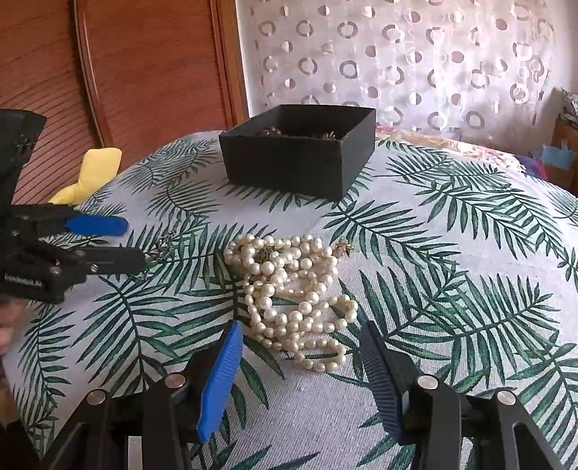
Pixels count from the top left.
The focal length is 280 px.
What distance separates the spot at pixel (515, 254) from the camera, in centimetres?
Somewhere near 16.4 centimetres.
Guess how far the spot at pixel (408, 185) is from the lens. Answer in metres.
Estimated at 0.253 metres.
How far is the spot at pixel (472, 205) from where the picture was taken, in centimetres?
It's 21.8 centimetres away.
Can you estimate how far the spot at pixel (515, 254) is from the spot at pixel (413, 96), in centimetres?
Approximately 195.3 centimetres.
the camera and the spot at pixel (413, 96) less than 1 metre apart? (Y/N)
N
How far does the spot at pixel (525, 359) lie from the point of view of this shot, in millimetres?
Roughly 102 millimetres.
